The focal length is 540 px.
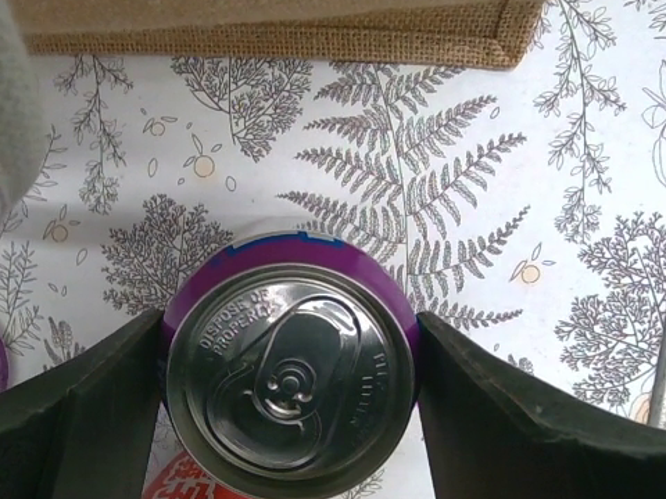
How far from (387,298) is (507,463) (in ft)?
0.161

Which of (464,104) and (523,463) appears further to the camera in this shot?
(464,104)

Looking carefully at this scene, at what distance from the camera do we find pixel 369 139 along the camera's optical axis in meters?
0.224

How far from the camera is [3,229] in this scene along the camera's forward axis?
23.3 centimetres

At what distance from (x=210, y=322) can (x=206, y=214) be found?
11.9 cm

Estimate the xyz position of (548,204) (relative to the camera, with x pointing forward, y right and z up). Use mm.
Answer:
(224, 87, 18)

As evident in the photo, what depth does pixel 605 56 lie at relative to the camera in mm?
218

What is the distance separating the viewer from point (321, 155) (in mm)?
225

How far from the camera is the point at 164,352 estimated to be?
0.124 m

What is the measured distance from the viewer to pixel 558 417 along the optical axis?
7.9 cm

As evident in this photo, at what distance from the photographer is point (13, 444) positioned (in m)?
0.064

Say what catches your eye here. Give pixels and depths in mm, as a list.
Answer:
- upright purple can (290, 384): 118 mm

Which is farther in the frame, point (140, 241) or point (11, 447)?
point (140, 241)

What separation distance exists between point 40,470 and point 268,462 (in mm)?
58

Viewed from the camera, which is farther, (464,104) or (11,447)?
(464,104)

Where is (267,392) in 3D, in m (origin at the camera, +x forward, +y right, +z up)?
(0.118, -0.015, -0.032)

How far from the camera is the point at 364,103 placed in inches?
8.77

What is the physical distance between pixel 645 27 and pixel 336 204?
5.49 inches
